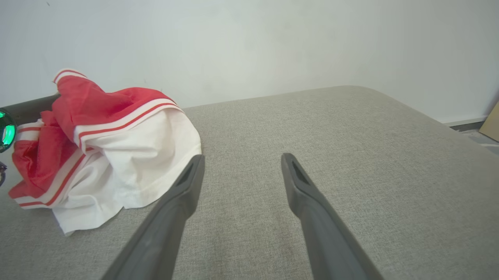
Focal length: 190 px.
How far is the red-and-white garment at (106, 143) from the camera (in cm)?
20.0
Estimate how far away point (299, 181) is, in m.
0.09
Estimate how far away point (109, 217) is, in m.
0.18
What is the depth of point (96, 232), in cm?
17.4
